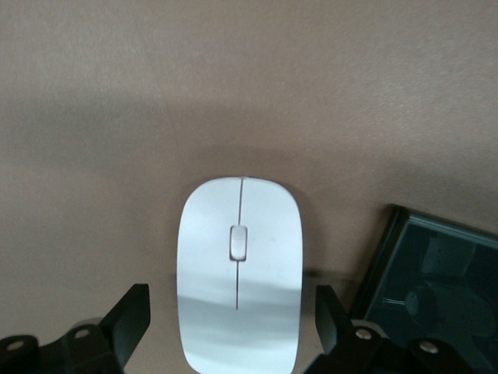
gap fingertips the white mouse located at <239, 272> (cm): 4.7
